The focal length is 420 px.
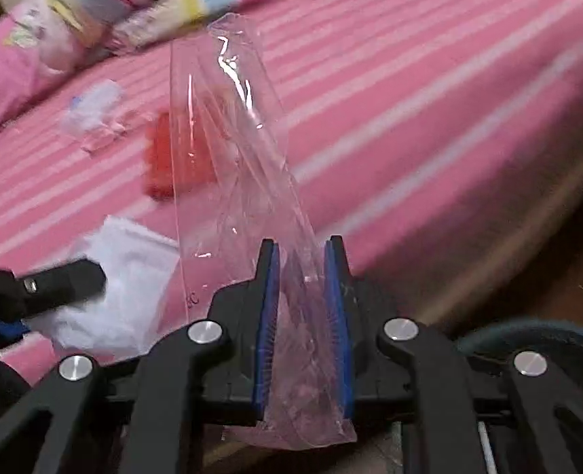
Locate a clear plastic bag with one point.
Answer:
[241,148]

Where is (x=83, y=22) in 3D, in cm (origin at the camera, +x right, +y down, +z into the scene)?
(-44.6, -42.9, 71.8)

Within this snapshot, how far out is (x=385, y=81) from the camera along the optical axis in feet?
1.438

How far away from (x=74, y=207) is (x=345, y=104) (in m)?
0.327

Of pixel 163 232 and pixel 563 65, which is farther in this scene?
pixel 563 65

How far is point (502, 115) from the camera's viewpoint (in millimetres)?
424

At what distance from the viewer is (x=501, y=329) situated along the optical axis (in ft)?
1.340

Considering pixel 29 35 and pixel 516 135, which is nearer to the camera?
pixel 516 135

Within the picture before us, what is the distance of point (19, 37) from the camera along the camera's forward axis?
2.287ft

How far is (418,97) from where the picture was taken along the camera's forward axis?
1.365 ft

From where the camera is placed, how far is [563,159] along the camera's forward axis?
51.3 cm

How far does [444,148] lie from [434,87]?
7.0 cm

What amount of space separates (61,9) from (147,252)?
0.820m

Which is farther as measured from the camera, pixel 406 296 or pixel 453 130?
pixel 406 296

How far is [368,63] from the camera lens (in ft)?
1.558

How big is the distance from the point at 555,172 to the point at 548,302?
304 mm

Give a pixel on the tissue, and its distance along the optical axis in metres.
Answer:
(125,293), 0.173 metres

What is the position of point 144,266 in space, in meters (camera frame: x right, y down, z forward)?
(-0.065, 0.015, 0.179)

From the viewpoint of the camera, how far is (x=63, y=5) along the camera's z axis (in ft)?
2.270
